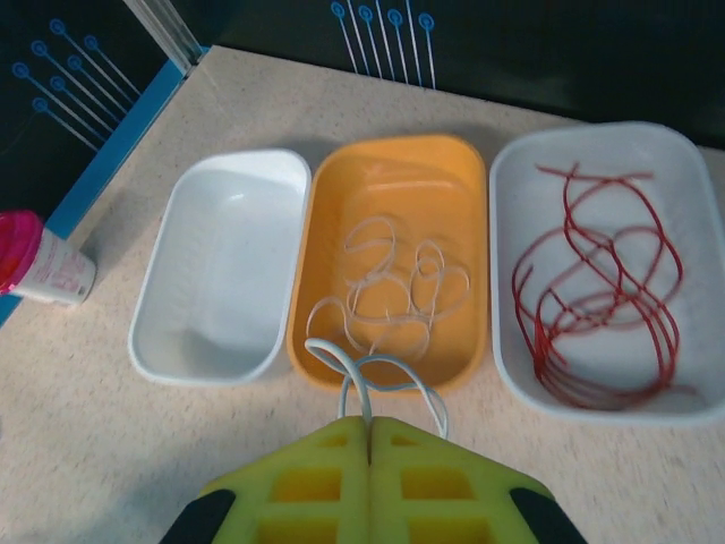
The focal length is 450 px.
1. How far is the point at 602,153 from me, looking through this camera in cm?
Approximately 39.9 centimeters
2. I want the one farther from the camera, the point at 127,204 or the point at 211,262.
The point at 127,204
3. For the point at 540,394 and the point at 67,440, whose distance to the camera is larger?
The point at 67,440
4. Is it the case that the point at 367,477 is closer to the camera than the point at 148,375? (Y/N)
Y
